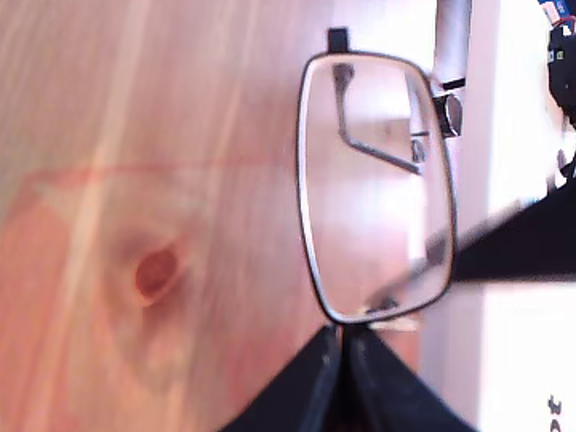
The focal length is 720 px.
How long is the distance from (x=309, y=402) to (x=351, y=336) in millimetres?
26

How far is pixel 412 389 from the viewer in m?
0.104

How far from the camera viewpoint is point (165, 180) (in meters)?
0.212

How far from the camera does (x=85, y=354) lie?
0.184 meters

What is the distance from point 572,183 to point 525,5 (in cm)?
29.7

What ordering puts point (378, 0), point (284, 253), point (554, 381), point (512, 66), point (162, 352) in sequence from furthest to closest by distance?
point (512, 66)
point (554, 381)
point (378, 0)
point (284, 253)
point (162, 352)

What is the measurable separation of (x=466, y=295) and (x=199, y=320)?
18.5 centimetres

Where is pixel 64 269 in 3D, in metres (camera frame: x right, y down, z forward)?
(-0.055, 0.013, 0.183)

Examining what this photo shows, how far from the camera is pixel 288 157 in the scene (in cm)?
26.1

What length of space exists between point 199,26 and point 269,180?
5.6cm

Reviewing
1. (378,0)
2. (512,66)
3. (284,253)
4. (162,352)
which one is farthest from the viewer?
(512,66)

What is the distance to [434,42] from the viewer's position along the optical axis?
375 mm

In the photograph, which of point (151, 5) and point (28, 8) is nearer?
point (28, 8)

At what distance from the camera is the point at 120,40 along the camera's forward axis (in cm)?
20.6

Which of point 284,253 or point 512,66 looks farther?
point 512,66

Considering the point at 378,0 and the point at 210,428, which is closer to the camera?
the point at 210,428

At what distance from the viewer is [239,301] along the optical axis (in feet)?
0.756

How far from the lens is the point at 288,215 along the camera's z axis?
257 millimetres

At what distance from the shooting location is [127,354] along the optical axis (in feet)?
0.637

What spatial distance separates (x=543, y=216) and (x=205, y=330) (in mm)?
106

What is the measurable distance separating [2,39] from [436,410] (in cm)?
13.8

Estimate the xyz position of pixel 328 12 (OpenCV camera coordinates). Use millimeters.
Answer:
(17, -84, 296)

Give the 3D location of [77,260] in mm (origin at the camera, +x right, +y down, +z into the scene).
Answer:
(-53, 11, 186)
